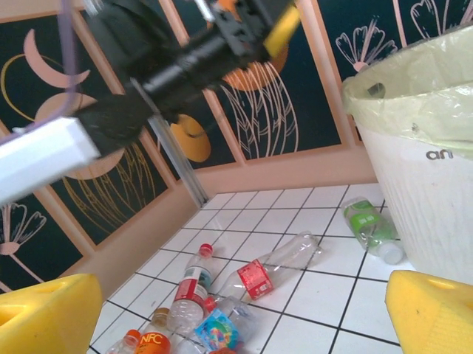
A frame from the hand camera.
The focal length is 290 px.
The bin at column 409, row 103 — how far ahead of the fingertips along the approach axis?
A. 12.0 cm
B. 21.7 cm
B.
